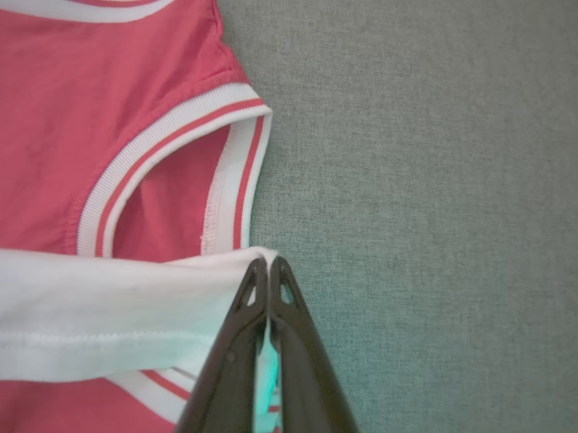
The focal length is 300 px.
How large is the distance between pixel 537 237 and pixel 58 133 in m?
0.26

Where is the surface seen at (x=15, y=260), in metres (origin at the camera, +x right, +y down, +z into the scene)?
(-0.109, 0.017, 0.107)

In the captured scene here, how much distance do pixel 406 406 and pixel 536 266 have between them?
10.4cm

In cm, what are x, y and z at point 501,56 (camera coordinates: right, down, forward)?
(13.6, -10.2, 20.6)

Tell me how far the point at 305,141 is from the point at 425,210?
2.95 inches

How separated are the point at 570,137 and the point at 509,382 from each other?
0.501 feet

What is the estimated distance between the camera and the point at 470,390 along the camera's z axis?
148 millimetres

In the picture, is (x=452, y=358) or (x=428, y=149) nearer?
(x=452, y=358)

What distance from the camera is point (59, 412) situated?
11.4 cm

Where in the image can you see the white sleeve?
[29,300]

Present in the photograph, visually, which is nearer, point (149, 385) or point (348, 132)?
point (149, 385)

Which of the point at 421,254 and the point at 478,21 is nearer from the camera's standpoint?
the point at 421,254

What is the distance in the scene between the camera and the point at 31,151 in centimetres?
13.7

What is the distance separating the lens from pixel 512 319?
15.9 centimetres

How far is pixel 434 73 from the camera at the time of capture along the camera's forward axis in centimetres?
19.4

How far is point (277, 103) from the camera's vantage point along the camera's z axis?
0.572ft

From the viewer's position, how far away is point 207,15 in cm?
15.7

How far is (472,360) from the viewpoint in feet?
0.50
